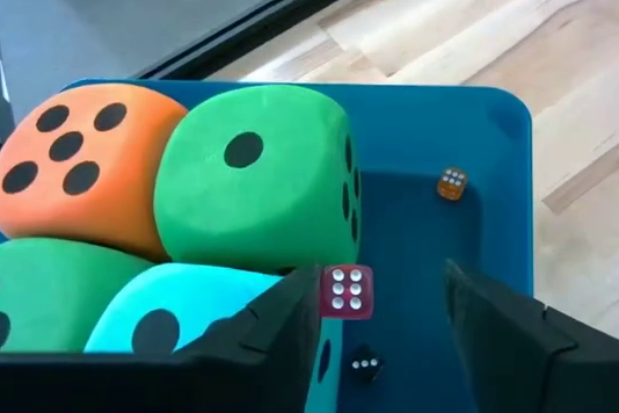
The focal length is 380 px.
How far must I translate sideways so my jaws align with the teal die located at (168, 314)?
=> Measured left/right from the fingertips, the teal die located at (168, 314) sits 7.2 cm left.
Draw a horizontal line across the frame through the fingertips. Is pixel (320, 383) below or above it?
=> In the frame, pixel (320, 383) is below the fingertips.
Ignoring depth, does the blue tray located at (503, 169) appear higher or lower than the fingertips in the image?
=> The blue tray located at (503, 169) is higher in the image.
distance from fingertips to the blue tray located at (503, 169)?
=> The Euclidean distance from the gripper fingertips to the blue tray located at (503, 169) is 10.9 cm.
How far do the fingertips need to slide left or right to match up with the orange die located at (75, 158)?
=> Compared with the fingertips, the orange die located at (75, 158) sits off to the side by 13.1 cm left.
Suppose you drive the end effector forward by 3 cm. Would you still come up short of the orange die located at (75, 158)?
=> Yes
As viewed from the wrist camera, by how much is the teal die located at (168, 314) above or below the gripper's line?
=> The gripper's vertical error to the teal die located at (168, 314), expressed in its own frame, is 2.2 cm down.
